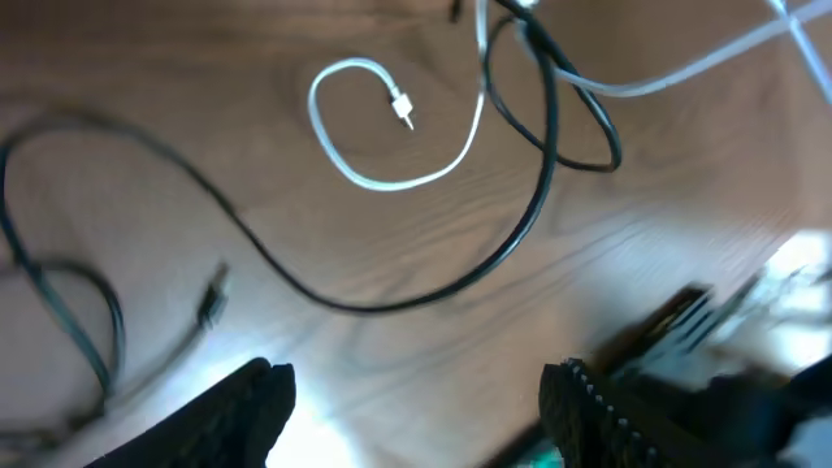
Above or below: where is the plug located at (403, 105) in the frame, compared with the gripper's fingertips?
above
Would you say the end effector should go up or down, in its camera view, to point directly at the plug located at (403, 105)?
up
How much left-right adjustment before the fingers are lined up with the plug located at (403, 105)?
0.012 meters to the left
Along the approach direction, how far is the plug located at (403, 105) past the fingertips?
0.272 meters
